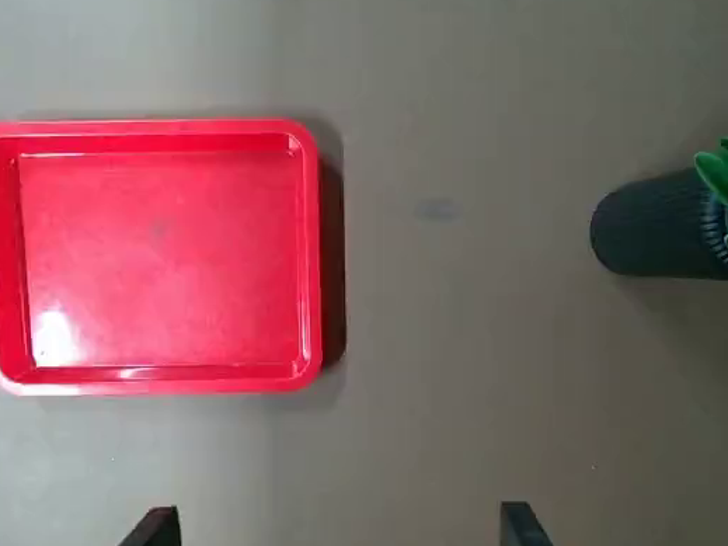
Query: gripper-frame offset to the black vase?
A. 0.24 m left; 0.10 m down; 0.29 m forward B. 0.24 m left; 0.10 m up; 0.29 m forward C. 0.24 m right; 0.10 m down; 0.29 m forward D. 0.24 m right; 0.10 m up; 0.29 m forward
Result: D
